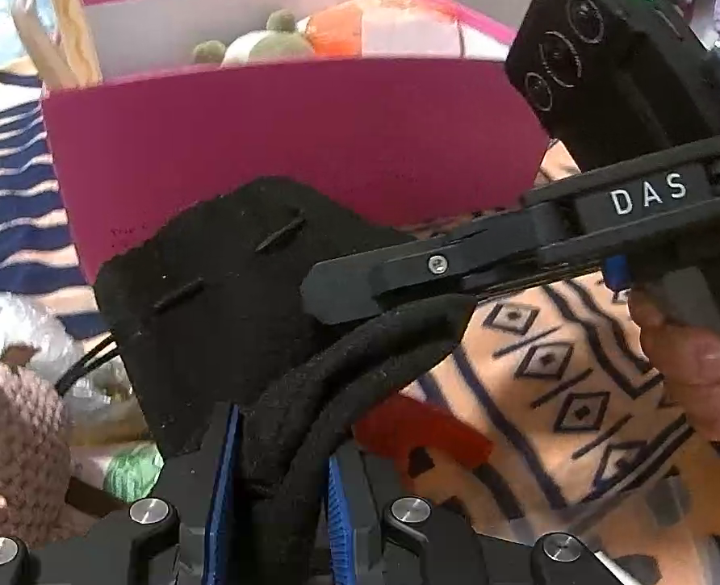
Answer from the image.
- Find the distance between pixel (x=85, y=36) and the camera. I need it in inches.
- It's roughly 5.9 in from the lens.
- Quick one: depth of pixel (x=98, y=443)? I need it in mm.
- About 146 mm.
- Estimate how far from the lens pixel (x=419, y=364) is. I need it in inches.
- Its depth is about 4.8 in.
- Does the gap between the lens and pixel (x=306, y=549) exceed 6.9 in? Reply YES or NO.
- NO
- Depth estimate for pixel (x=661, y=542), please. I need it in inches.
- Roughly 6.7 in.
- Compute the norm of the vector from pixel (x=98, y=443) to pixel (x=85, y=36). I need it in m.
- About 0.151 m apart.
